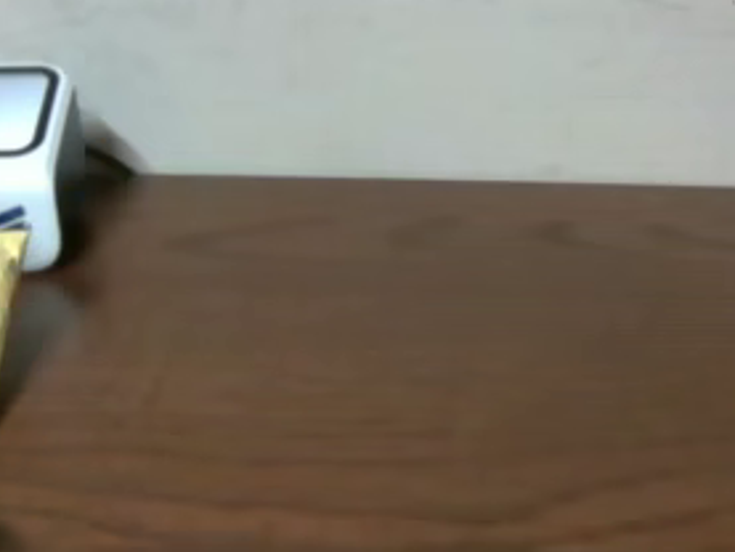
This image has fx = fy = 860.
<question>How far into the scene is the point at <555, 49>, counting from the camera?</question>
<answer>0.564 meters.</answer>
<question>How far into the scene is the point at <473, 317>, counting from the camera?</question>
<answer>0.452 meters.</answer>
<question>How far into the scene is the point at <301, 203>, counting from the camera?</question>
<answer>0.579 meters.</answer>
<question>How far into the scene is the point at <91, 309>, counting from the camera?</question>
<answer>0.464 meters.</answer>
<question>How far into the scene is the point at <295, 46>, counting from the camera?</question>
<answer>0.574 meters.</answer>
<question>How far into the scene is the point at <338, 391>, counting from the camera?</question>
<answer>0.398 meters.</answer>
